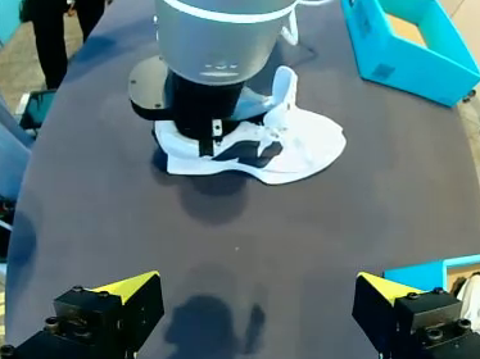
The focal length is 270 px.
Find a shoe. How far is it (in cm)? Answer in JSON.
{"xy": [282, 149], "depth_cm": 37.8}
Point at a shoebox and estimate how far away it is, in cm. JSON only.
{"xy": [408, 44], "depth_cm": 42.5}
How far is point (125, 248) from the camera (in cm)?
35.1
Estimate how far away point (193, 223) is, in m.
0.381
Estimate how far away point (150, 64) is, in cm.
25.1
